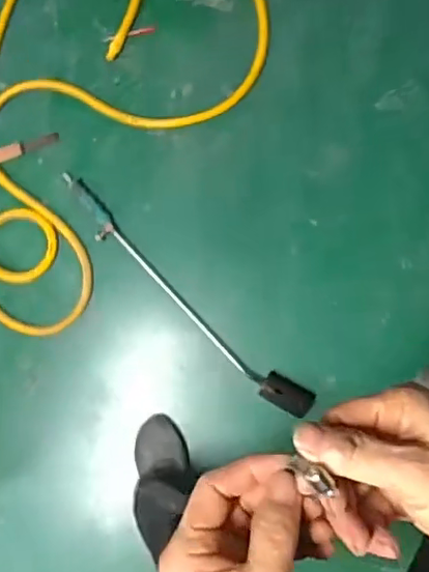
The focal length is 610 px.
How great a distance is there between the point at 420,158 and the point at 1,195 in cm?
87.4

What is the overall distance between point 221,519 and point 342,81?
3.721 feet

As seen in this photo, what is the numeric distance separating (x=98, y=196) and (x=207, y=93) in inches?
12.63

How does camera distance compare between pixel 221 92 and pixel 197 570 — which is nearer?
pixel 197 570

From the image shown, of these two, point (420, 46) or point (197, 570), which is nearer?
point (197, 570)

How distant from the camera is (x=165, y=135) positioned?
1.266 m

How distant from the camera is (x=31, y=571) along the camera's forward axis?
128.0cm

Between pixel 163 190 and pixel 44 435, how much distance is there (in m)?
0.572

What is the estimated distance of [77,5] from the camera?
1.269m

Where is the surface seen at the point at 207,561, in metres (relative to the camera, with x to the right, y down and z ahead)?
(-0.004, 0.132, 0.306)

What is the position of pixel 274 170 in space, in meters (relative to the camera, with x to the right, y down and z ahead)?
(0.126, -0.246, 1.290)

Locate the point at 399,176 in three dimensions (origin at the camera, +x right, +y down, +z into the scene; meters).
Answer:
(0.378, -0.225, 1.261)

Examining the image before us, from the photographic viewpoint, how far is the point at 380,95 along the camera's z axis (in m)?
1.286

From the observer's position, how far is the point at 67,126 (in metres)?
1.267

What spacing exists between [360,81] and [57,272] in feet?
2.455

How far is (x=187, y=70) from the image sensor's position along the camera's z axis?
1.282m

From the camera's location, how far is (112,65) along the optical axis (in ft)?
4.193

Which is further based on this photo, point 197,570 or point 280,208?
point 280,208

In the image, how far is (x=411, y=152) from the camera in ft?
4.148

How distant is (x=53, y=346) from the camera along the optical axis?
1282 millimetres

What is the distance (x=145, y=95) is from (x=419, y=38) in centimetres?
58.3
